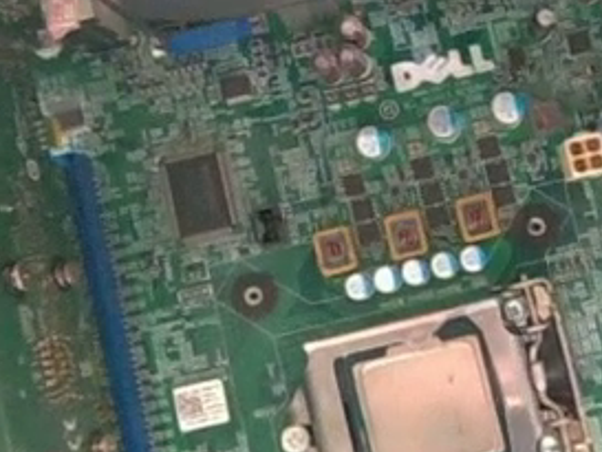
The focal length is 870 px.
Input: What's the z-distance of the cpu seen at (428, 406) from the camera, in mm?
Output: Around 218 mm
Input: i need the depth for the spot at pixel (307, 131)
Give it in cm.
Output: Around 23.2 cm
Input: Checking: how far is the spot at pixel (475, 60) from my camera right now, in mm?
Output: Around 225 mm
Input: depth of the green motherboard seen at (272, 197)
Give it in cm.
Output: Around 23.3 cm
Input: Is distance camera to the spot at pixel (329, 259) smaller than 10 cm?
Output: No
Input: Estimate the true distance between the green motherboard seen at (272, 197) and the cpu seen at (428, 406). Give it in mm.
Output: Around 67 mm
